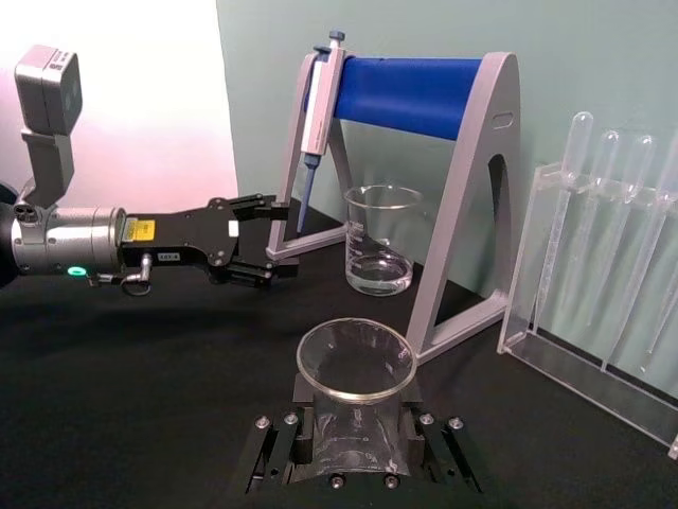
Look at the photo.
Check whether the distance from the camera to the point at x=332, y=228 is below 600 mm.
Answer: no
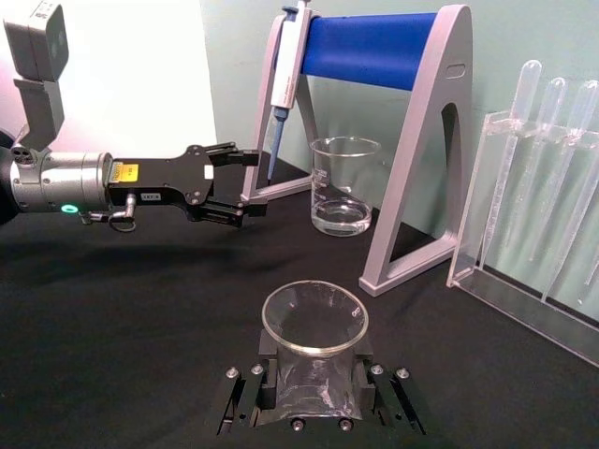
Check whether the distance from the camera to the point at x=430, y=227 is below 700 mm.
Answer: yes
